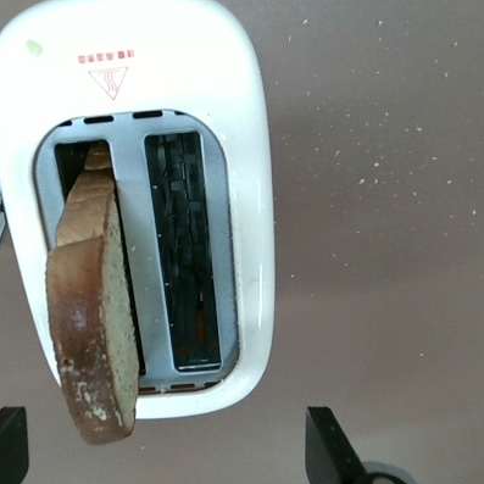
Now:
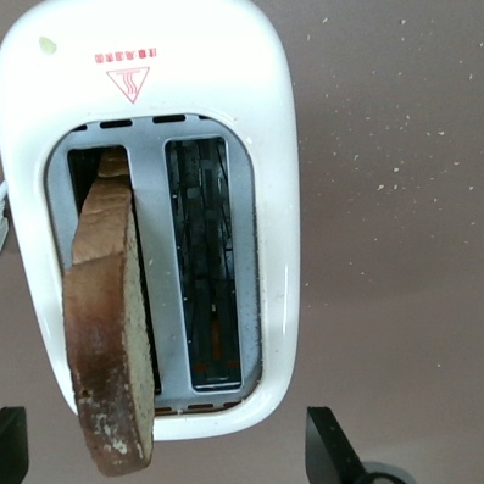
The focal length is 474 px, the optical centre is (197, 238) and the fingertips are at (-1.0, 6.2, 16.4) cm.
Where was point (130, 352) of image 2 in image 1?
[109, 326]
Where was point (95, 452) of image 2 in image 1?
[77, 419]
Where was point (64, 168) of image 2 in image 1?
[51, 161]
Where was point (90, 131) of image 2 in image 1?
[75, 126]
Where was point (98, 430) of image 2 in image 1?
[79, 398]
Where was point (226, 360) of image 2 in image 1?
[208, 344]
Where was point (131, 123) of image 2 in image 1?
[112, 119]
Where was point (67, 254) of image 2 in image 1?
[54, 240]
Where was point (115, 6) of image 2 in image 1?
[95, 11]
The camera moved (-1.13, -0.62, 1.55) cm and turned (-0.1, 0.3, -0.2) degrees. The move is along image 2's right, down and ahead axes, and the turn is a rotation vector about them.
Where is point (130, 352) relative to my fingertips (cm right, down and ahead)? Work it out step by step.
Same point in image 1: (109, 326)
Lens distortion: small
Without the rotation = (109, 326) rotated by (0.1, -0.3, 0.2) degrees = (106, 325)
Shift in y = 325 − 352 = -27 px
Pixels from centre = 325 − 238 = 87 px
Depth = (focal length × move down − pixels from centre × move ahead) / shift = (474 × (-0.62) − 87 × 1.55) / (-27) = (-293.88 − 134.85) / (-27) = -428.73 / (-27) = 15.9 cm
Right of the camera = (x − centre x) × depth / focal length = (130 − 197) × 15.9 / 474 = -2.2 cm
Down from the camera = (y − centre y) × depth / focal length = (352 − 238) × 15.9 / 474 = 3.8 cm
Offset = (right, down, depth) − fingertips = (-2.2, 3.8, 15.9) − (-1.0, 6.2, 16.4) = (-1.2, -2.4, -0.5) cm
Between the fingers? no
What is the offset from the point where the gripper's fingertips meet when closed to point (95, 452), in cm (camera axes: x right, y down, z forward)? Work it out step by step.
Same point in image 1: (77, 419)
Lens distortion: small
Without the rotation = (77, 419) rotated by (0.1, -0.3, 0.2) degrees = (74, 418)
Shift in y = 418 − 452 = -34 px
Pixels from centre = 418 − 238 = 180 px
Depth = (focal length × move down − pixels from centre × move ahead) / shift = (474 × (-0.62) − 180 × 1.55) / (-34) = (-293.88 − 279) / (-34) = -572.88 / (-34) = 16.8 cm
Right of the camera = (x − centre x) × depth / focal length = (95 − 197) × 16.8 / 474 = -3.6 cm
Down from the camera = (y − centre y) × depth / focal length = (452 − 238) × 16.8 / 474 = 7.6 cm
Offset = (right, down, depth) − fingertips = (-3.6, 7.6, 16.8) − (-1.0, 6.2, 16.4) = (-2.6, 1.4, 0.4) cm
Between the fingers? maybe
